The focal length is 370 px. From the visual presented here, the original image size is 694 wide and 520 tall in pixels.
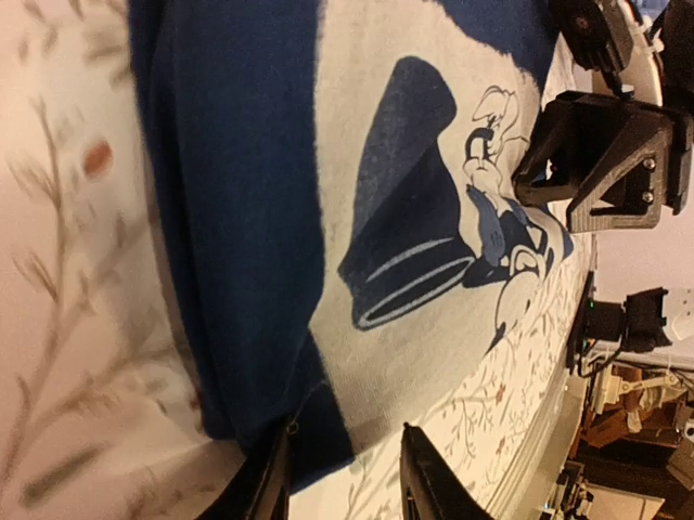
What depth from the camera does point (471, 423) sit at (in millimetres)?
200

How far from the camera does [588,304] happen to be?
1.578ft

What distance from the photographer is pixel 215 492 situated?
83 mm

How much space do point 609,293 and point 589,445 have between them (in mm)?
4370

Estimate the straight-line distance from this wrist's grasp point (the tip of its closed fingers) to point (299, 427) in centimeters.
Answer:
1.5

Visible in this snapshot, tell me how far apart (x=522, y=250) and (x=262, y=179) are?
14.0 centimetres

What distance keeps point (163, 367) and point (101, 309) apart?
20 mm

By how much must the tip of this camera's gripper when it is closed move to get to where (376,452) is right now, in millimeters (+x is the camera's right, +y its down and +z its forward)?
(13, 27, 40)

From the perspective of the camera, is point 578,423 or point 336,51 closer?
point 336,51

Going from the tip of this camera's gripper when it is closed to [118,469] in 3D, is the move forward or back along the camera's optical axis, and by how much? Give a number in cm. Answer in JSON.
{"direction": "back", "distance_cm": 2.9}

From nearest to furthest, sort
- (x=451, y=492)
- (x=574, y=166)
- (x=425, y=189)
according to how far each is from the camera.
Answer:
(x=451, y=492), (x=425, y=189), (x=574, y=166)

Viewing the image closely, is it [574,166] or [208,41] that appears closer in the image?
[208,41]

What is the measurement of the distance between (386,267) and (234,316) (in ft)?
0.183

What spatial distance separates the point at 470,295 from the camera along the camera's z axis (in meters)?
0.150

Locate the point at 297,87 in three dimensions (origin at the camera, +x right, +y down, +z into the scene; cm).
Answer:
(-1.2, -4.4, 9.0)

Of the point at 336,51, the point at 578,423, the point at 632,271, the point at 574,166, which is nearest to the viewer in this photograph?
the point at 336,51

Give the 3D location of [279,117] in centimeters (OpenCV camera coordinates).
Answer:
(-1.6, -3.4, 8.7)

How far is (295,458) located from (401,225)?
8.3 centimetres

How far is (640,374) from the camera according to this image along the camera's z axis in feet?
3.341

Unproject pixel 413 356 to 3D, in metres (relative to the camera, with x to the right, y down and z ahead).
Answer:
(0.027, 0.039, 0.136)

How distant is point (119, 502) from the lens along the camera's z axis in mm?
64

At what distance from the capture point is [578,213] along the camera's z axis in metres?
0.157

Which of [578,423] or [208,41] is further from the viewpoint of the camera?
[578,423]

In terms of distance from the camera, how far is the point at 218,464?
84 millimetres

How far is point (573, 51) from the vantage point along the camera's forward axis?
155mm

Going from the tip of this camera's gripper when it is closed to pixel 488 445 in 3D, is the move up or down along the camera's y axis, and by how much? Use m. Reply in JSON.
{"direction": "down", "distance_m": 0.088}
